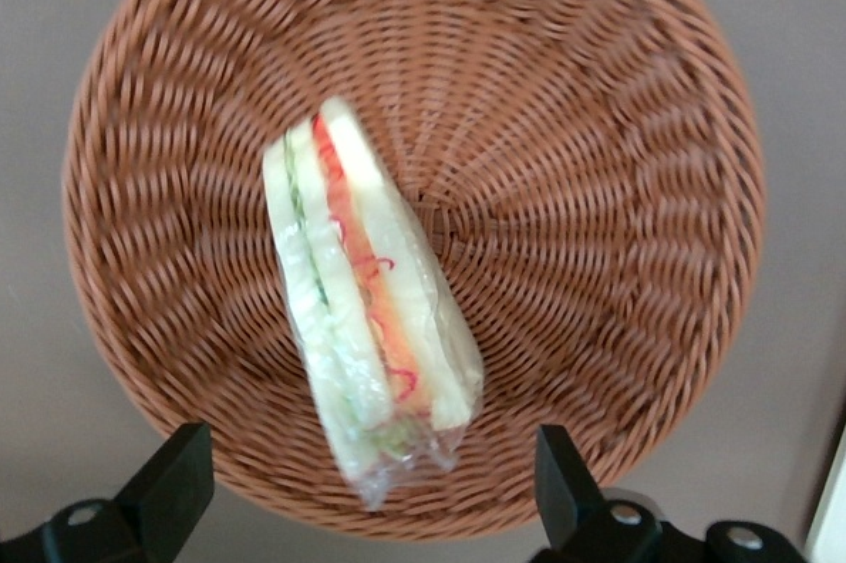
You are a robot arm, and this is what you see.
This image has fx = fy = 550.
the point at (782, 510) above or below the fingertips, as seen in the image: below
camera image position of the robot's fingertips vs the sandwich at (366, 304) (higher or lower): lower
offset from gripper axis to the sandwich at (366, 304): 0.006 m to the left; 0.031 m up
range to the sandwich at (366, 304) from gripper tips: 0.045 m
